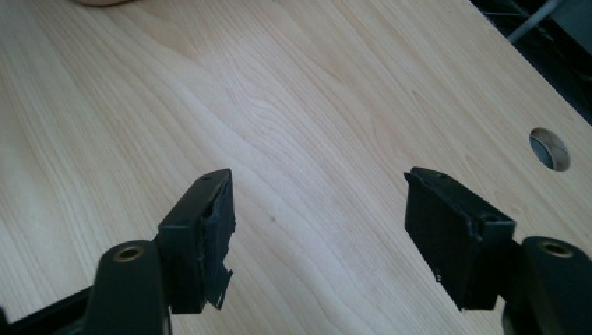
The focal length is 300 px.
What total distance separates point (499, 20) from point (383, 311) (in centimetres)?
194.0

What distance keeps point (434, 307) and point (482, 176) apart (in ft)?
0.416

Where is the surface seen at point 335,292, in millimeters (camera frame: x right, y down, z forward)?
(26, 81, 195)

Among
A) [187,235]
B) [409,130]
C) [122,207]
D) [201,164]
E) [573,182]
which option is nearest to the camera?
[187,235]

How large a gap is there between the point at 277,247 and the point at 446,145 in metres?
0.179

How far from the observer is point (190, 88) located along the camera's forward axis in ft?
0.735

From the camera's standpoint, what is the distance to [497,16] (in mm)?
1588

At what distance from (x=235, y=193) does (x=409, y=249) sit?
5.18 inches

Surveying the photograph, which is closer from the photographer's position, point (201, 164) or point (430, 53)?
point (201, 164)

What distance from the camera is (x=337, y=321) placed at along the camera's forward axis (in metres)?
0.188

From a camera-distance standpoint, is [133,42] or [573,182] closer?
[133,42]

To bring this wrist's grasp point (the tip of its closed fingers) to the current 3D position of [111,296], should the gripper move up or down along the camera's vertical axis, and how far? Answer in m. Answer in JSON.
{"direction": "down", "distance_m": 0.016}

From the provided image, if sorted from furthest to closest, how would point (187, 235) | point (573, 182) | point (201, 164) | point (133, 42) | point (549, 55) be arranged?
point (549, 55)
point (573, 182)
point (133, 42)
point (201, 164)
point (187, 235)

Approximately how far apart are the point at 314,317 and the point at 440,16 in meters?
0.349

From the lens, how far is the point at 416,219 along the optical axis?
3.66 inches

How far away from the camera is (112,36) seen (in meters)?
0.224

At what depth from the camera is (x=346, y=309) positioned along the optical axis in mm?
192

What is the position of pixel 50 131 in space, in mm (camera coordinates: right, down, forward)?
(-151, -22, 186)

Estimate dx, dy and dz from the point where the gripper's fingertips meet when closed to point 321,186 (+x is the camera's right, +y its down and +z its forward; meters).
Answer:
(0.010, 0.007, 0.109)

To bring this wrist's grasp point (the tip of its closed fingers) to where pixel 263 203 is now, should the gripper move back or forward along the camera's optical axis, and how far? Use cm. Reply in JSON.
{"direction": "forward", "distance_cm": 9.2}

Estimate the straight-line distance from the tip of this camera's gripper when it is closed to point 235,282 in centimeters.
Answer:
10.3

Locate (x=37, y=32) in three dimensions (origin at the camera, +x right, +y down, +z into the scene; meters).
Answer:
(-0.180, -0.093, 0.210)

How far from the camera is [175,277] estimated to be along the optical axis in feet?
0.223

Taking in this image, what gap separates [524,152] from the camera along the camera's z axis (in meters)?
0.294

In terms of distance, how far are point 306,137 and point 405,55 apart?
153mm

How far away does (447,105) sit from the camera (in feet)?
0.955

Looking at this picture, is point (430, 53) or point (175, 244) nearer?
point (175, 244)
